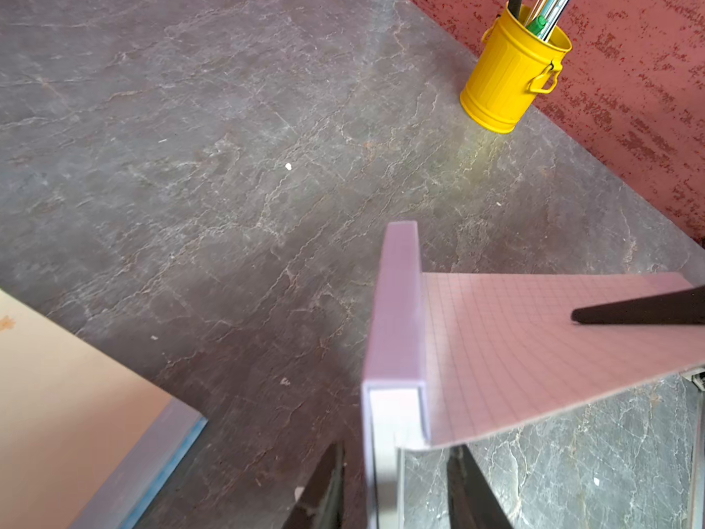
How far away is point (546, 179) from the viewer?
0.430 meters

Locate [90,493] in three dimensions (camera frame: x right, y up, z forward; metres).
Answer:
(-0.119, -0.099, 0.175)

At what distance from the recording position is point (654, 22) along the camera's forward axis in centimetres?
43.3

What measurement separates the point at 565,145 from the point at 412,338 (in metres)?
0.562

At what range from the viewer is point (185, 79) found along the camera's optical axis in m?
0.346

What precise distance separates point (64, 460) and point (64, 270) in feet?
0.342

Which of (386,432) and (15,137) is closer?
(386,432)

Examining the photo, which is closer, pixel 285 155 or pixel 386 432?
pixel 386 432

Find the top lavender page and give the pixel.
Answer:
(519, 341)

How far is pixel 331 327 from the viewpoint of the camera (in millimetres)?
248

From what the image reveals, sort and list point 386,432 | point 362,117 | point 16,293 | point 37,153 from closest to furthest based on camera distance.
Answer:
1. point 386,432
2. point 16,293
3. point 37,153
4. point 362,117

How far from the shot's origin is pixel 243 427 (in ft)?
0.674

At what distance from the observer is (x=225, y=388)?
0.703ft

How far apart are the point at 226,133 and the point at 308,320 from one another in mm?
183

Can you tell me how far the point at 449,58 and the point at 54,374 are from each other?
0.588 m

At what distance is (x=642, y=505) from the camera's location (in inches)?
9.09

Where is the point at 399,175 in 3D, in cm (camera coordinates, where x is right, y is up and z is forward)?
(5.1, 8.8, 35.4)

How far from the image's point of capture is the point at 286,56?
41.3cm
